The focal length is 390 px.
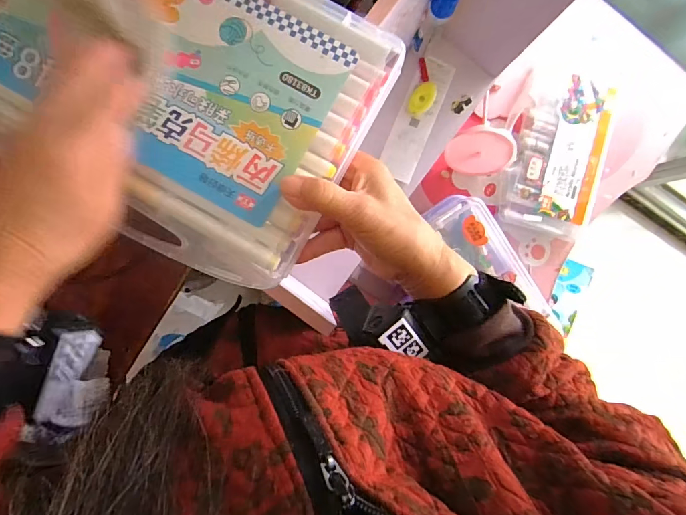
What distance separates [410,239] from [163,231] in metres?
0.17

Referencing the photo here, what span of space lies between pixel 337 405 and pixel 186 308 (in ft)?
3.35

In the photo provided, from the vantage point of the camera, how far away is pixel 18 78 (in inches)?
10.66

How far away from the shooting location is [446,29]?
48.2cm

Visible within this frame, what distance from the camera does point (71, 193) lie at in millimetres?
220

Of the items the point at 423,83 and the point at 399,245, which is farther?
the point at 423,83

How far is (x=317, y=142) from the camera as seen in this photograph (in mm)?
264

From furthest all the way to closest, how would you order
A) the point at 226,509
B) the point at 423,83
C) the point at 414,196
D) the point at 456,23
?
the point at 414,196, the point at 423,83, the point at 456,23, the point at 226,509

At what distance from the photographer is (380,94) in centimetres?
27.2

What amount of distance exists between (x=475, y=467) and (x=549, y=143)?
0.62 meters

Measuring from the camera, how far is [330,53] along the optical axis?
10.48 inches

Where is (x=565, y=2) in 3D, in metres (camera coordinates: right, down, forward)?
(0.214, -0.244, 0.378)

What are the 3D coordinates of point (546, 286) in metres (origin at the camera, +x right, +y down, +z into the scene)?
(0.354, 0.051, 0.687)

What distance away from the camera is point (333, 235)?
30.2 centimetres

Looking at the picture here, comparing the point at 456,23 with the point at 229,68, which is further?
the point at 456,23

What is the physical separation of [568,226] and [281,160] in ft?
1.86

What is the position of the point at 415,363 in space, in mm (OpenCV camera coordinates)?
(44, 64, 239)

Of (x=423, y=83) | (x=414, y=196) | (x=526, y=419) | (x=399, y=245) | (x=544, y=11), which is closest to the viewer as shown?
(x=526, y=419)

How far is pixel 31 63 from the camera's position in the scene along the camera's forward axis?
0.27m

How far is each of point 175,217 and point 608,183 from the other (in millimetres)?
734

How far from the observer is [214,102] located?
0.27 m

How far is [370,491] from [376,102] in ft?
0.76

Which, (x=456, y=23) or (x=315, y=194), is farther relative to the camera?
(x=456, y=23)
